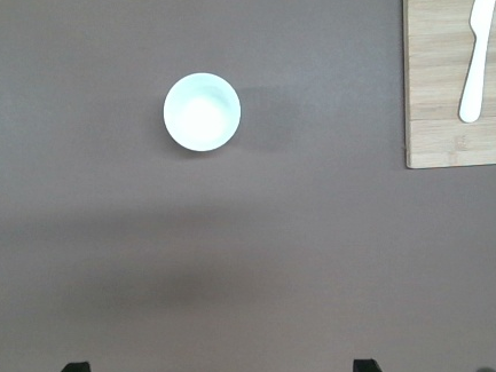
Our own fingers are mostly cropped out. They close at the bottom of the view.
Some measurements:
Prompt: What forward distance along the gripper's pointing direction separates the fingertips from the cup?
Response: Roughly 33.4 cm.

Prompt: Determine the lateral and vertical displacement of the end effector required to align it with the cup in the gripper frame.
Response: Left: 4.0 cm, up: 13.2 cm.

